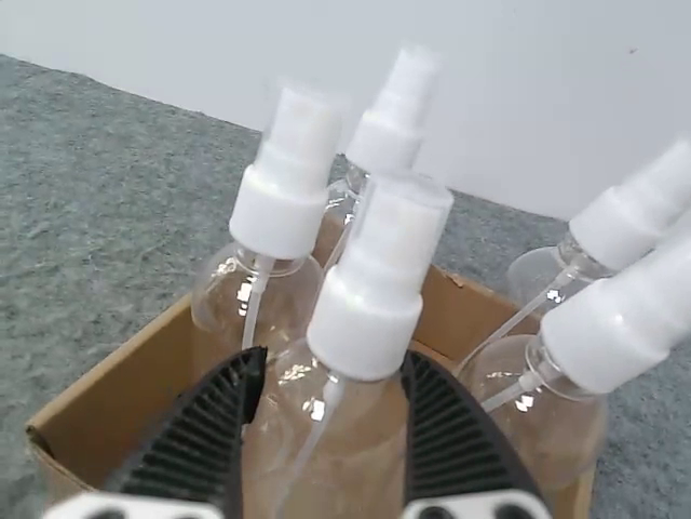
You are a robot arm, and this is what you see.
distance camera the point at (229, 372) From where the picture was taken, the point at (229, 372) is about 107 mm away.
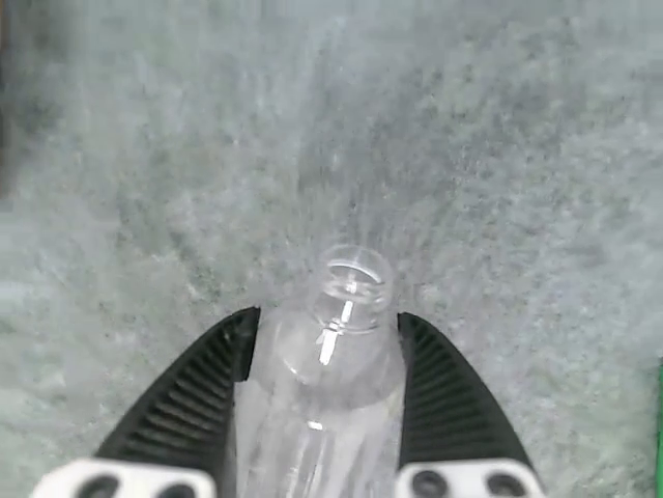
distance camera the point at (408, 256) From where the picture was taken, the point at (408, 256) is about 194 mm away.
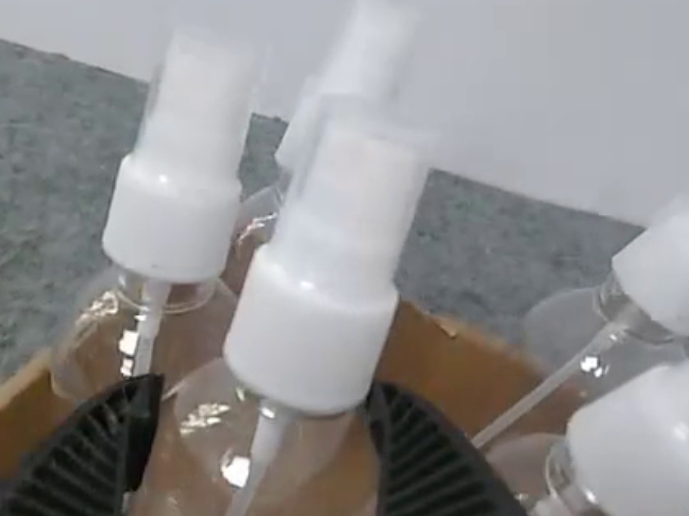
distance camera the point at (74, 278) From where the picture was taken, the point at (74, 278) is about 278 mm away.
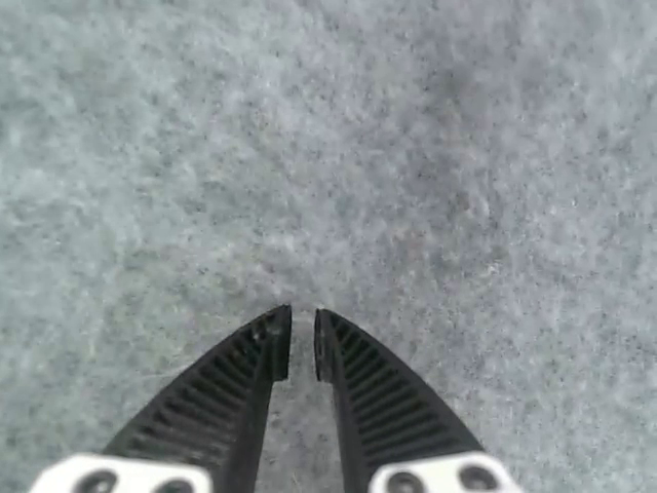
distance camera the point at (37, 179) From where the picture was taken, the point at (37, 179) is about 116 mm away.
